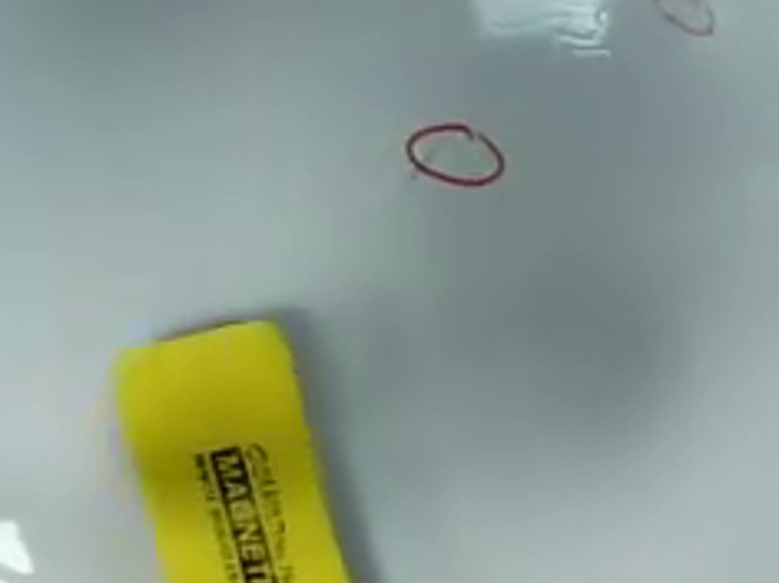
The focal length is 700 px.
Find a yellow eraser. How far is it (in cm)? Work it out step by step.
Pixel: (207, 402)
Opposite edges: (157, 544), (323, 499)
Size in pixels = √((323 - 157)² + (544 - 499)²) = 172 px
Real size ≈ 4.7 cm
Depth = focal length · real size / size in pixels = 700 · 4.7 / 172 = 19.1 cm
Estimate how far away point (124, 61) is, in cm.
21.8
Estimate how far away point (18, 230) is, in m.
0.20
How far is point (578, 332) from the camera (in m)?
0.23
